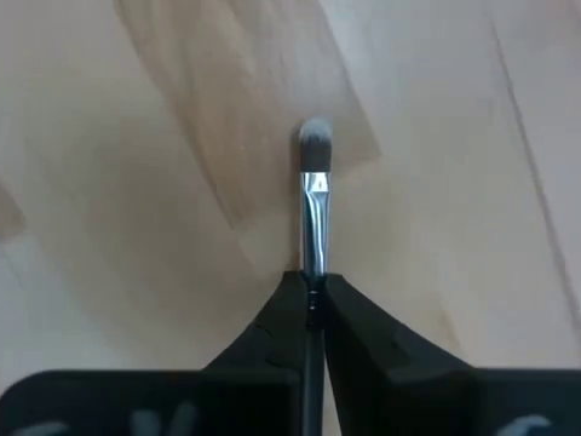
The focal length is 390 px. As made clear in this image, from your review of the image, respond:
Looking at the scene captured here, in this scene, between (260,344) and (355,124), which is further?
(355,124)

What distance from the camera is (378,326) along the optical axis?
2.93 inches

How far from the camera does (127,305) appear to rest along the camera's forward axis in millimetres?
103

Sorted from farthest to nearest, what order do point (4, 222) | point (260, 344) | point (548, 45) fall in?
point (548, 45) → point (4, 222) → point (260, 344)

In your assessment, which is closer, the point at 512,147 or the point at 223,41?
the point at 223,41

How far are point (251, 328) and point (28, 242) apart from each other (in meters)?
0.063

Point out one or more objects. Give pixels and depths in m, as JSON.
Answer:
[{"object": "ferrule", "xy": [312, 281], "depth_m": 0.104}]

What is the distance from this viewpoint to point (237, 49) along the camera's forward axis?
9.7 cm

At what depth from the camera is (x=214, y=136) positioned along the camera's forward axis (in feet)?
0.326

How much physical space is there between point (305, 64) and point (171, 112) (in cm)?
3.6

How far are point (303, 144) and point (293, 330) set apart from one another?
50 millimetres

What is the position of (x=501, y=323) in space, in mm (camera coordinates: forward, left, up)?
(129, -69, -34)

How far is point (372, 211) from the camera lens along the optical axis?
0.112m

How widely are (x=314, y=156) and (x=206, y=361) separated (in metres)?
0.065

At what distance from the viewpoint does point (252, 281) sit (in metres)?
0.109

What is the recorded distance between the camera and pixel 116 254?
0.100 meters

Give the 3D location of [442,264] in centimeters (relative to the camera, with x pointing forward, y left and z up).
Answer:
(12.0, -4.6, -1.4)

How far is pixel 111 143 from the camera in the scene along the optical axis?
0.310 ft
